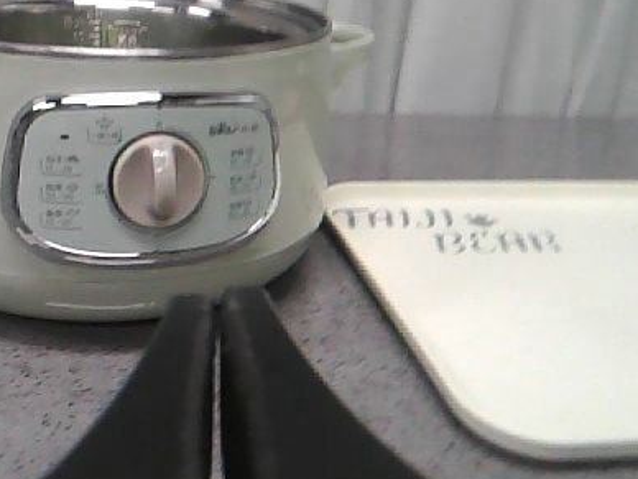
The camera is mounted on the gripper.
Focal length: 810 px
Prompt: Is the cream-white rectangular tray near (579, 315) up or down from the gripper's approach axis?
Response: It's down in the gripper's frame.

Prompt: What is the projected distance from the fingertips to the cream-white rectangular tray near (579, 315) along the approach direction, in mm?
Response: 250 millimeters from the fingertips.

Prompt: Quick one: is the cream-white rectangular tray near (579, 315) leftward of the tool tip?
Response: no

